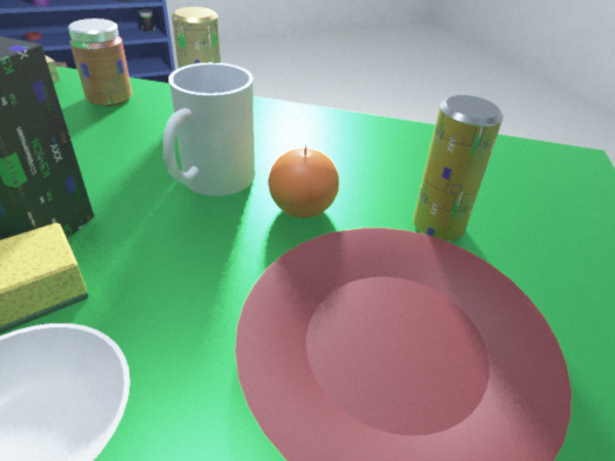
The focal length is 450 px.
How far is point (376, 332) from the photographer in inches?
13.88

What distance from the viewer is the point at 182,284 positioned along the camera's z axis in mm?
388

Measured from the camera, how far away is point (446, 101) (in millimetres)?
376

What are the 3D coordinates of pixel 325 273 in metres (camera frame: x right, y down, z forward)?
(0.017, 0.036, 0.390)

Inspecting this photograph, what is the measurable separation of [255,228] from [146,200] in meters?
0.12

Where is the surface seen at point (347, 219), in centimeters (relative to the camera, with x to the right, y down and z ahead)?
(4.3, -1.1, 46.1)

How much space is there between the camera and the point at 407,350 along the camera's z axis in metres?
0.34

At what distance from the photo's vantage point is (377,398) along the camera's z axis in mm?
312

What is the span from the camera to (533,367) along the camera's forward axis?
0.32m

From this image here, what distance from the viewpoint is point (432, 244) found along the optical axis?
1.358 feet

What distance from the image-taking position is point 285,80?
2.83 meters
